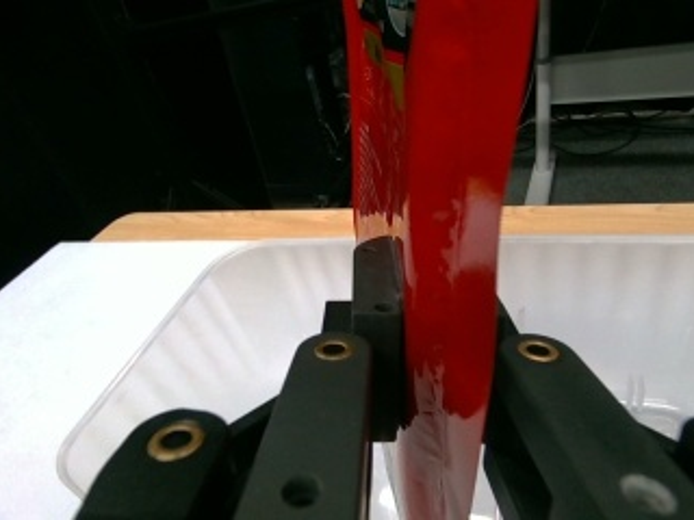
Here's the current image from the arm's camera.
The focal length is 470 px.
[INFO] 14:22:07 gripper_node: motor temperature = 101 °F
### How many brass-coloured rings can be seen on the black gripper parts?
Three rings.

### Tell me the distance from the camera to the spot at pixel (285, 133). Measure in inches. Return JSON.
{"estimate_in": 58.0}

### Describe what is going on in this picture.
A black gripper is holding a shiny red packet with a clear lower part above a translucent white plastic bin. The bin sits on a white surface with a light wood edge behind it. The background is mostly dark, with a pale metal frame and some cables at the right.

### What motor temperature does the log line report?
The log line reports a motor temperature of 101 °F.

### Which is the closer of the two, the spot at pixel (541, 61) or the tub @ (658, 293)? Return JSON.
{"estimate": "tub @ (658, 293)"}

